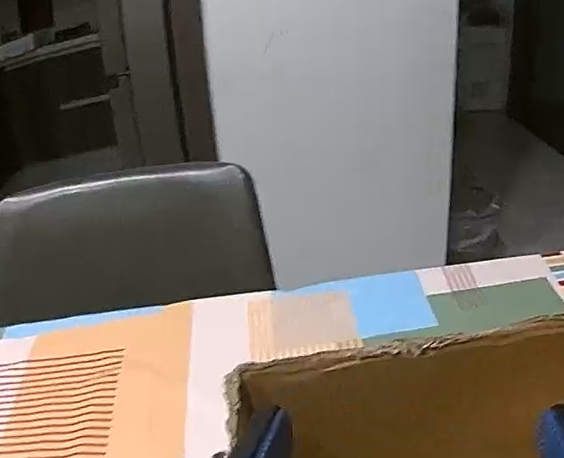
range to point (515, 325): 235 mm
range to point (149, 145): 1486 mm
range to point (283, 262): 1464 mm
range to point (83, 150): 3259 mm
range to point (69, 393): 453 mm
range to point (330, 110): 1261 mm
